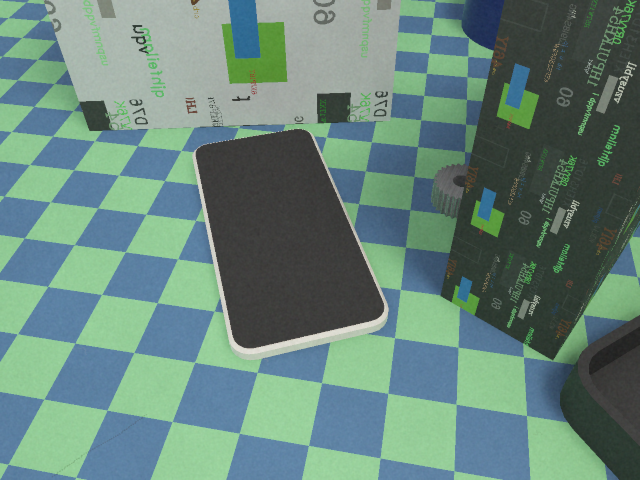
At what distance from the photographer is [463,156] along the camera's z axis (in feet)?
1.242

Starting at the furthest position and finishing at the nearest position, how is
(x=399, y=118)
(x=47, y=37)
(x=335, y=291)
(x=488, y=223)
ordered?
(x=47, y=37)
(x=399, y=118)
(x=335, y=291)
(x=488, y=223)

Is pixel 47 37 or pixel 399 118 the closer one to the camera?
pixel 399 118

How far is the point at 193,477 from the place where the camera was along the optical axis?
9.47 inches

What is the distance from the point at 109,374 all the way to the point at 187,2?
0.679 feet

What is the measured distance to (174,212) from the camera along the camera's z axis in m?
0.346

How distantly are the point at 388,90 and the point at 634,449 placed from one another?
0.818 feet

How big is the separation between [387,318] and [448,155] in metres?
0.134

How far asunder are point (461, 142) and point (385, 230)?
96mm

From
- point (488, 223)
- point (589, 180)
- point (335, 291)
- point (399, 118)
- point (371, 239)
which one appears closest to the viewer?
point (589, 180)

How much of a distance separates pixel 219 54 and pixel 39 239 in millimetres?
149

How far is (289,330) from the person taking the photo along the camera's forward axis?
0.915ft

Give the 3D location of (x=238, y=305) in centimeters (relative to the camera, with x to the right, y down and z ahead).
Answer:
(-3.9, 3.1, 28.9)

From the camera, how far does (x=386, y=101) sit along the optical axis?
0.393m

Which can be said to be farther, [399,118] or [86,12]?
[399,118]

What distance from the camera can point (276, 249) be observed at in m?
0.314

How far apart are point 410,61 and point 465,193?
238mm

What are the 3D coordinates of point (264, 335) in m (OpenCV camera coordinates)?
(-0.026, 0.044, 0.277)

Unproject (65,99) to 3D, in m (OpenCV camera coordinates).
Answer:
(-0.181, -0.100, 0.427)

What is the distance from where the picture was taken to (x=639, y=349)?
27.6 cm

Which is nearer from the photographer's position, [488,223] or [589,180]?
[589,180]

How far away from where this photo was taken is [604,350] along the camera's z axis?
0.252 metres

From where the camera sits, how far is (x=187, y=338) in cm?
28.6
